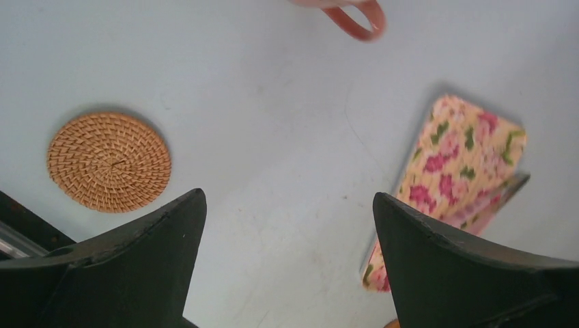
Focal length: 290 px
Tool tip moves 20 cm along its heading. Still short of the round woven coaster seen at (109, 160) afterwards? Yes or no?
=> no
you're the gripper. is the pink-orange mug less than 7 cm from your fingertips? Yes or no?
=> no
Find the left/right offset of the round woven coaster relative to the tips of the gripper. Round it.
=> 17 cm to the left
